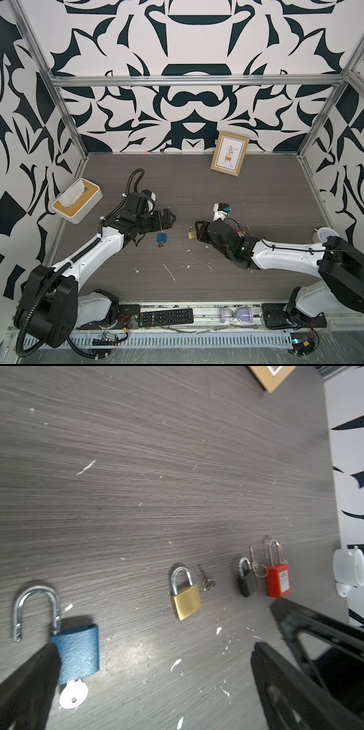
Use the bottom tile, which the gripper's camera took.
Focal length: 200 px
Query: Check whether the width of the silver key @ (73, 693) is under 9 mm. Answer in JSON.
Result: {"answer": false}
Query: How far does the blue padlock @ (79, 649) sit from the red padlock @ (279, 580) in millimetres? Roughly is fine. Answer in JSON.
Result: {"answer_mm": 305}
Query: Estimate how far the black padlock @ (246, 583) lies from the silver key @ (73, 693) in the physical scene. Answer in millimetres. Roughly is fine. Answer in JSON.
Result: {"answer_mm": 242}
